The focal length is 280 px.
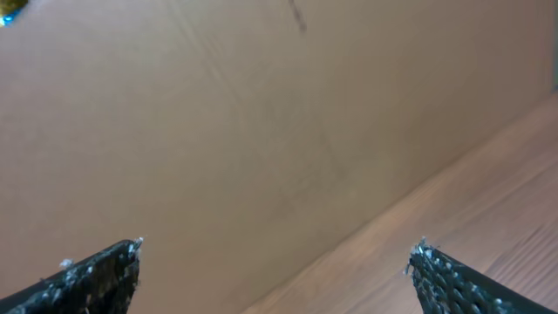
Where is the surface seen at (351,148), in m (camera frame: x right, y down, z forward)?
(0.167, -0.022, 0.666)

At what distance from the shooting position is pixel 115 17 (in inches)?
17.11

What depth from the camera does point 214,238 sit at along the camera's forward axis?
0.636 meters

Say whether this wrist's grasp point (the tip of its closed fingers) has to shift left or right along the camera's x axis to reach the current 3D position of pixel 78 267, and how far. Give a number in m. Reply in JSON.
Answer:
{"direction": "left", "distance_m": 0.049}

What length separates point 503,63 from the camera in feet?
2.362

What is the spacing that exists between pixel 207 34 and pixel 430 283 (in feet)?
1.641

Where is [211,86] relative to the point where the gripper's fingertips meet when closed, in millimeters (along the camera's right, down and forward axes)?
(-125, -164, 422)

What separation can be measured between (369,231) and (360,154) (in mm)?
211

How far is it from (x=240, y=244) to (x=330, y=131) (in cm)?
33.6

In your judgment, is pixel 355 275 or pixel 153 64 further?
pixel 355 275

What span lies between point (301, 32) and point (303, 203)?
37.6 cm

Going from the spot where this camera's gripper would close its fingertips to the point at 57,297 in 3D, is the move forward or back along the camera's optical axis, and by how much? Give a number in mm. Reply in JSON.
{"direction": "back", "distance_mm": 34}

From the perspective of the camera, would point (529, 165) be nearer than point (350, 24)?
No

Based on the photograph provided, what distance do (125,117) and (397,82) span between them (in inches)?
22.13

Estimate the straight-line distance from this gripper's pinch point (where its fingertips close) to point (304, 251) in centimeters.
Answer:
67.7

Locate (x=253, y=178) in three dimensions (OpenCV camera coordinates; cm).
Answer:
(-5.9, 4.4, 61.2)

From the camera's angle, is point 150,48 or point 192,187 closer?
point 150,48

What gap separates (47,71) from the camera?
1.418ft

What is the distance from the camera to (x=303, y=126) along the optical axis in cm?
60.6

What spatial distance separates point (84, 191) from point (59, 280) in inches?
21.44

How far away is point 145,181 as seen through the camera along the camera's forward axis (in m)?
0.541

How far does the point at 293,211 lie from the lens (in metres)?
0.678

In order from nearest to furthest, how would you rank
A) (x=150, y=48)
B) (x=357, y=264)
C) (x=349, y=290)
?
(x=150, y=48) → (x=349, y=290) → (x=357, y=264)

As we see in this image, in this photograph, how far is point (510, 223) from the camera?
0.582 m

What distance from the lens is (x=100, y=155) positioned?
1.638ft

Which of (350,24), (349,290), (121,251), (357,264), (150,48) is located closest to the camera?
(121,251)

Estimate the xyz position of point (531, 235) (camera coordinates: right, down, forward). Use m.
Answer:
(0.490, 0.152, 0.548)
